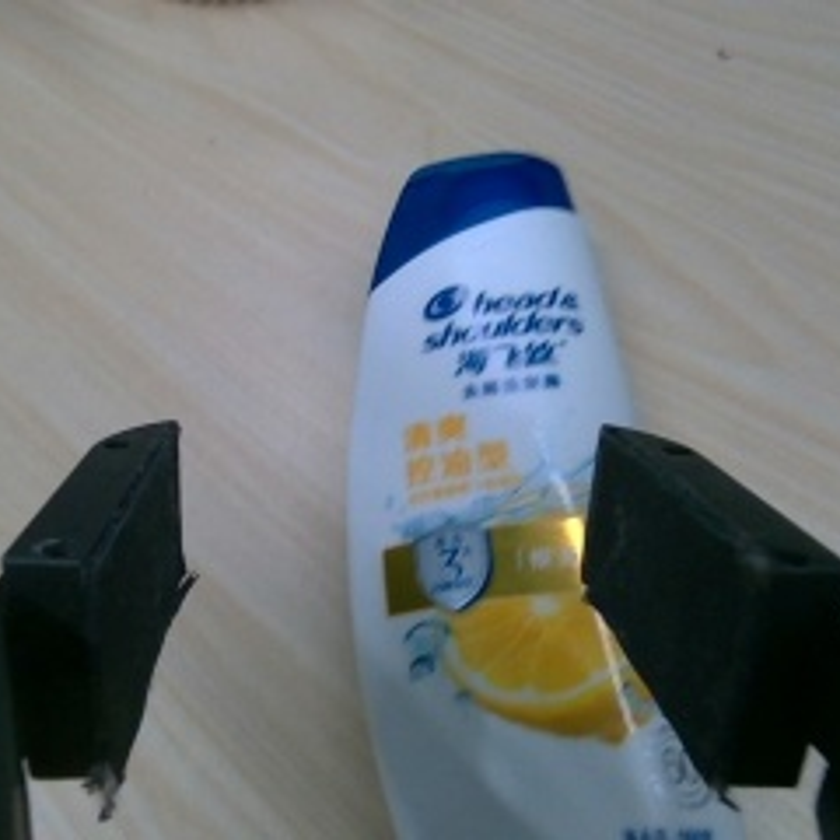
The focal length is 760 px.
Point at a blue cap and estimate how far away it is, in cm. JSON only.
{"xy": [463, 190], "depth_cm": 18.0}
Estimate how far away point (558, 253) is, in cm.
16.7
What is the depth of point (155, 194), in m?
0.236
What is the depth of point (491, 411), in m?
0.149
